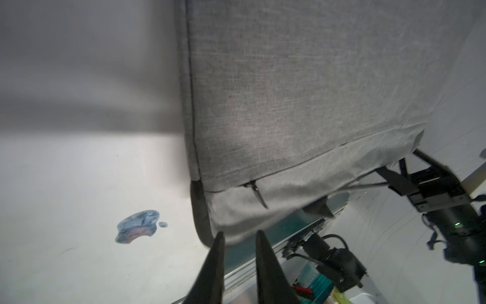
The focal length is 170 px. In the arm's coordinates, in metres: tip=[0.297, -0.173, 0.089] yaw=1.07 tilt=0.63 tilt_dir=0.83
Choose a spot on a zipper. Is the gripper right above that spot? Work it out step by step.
Zipper: at (252, 184)
Where the gripper would land: (193, 173)
Gap right in the picture ≈ 0.034 m
Gap up in the picture ≈ -0.003 m
Picture right, in the arm's axes = (cos(yaw), sin(yaw)) = (cos(1.07), sin(1.07)) = (0.480, 0.877)
Picture up, in the arm's axes = (-sin(yaw), cos(yaw)) = (-0.877, 0.480)
Move = gap right × picture right + gap up × picture up = 0.034 × (0.480, 0.877) + (-0.003) × (-0.877, 0.480) = (0.019, 0.028) m
Target = tip + move = (0.297, -0.173) + (0.019, 0.028) = (0.316, -0.145) m
Length of the move = √(0.019² + 0.028²) = 0.034 m
Lined up (within 0.02 m)? 0.034 ≥ 0.02, so no
